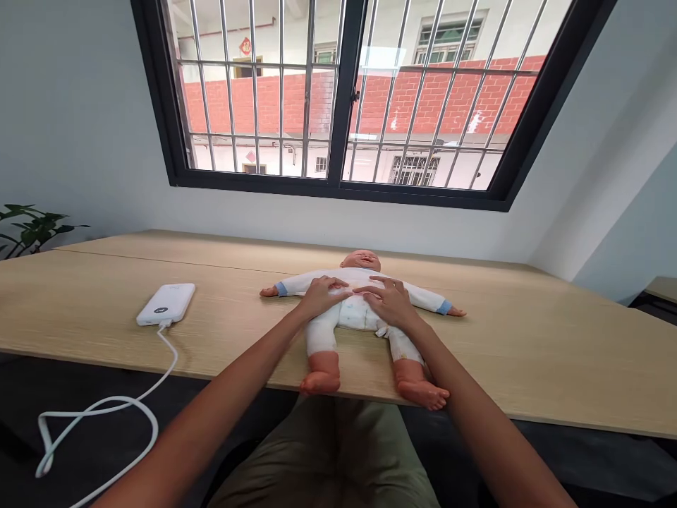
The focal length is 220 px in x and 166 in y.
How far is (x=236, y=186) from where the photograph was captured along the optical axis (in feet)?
2.989

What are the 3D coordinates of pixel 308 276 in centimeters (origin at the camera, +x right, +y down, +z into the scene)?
(-7.6, 7.3, 55.1)

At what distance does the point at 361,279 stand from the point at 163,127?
1.076 meters

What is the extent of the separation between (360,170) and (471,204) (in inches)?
151.73

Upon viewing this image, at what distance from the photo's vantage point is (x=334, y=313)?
1.363ft

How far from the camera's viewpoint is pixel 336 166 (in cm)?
88.7

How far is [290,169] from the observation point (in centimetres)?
399.2

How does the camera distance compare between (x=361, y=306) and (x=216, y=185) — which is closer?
(x=361, y=306)

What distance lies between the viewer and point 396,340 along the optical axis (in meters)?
0.381

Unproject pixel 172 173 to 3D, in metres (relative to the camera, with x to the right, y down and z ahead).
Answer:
(-0.707, -0.451, 0.923)

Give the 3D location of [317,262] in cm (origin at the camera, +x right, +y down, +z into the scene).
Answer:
(-7.6, 3.9, 80.3)

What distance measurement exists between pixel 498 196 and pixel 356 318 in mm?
936

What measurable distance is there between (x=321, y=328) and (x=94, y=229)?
1702 mm

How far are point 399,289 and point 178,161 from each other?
1091 mm

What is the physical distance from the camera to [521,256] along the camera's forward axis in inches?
39.41

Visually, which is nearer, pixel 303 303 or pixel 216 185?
pixel 303 303

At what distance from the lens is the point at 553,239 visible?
0.925 m

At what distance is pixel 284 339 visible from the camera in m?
0.338

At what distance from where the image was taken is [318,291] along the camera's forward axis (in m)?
0.420

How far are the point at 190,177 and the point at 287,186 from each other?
43.1cm
